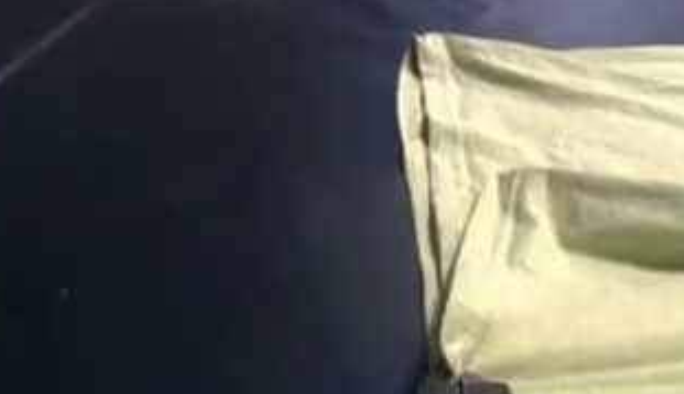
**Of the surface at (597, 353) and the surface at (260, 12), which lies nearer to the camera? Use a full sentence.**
Looking at the surface at (597, 353) and the surface at (260, 12), what sits nearer the lens is the surface at (597, 353).

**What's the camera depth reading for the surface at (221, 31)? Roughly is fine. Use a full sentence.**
From the lens, the surface at (221, 31) is about 56 cm away.

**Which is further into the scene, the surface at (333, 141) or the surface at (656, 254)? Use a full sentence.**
In this photo, of the surface at (333, 141) and the surface at (656, 254), the more distant one is the surface at (333, 141).

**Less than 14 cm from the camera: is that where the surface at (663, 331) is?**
no

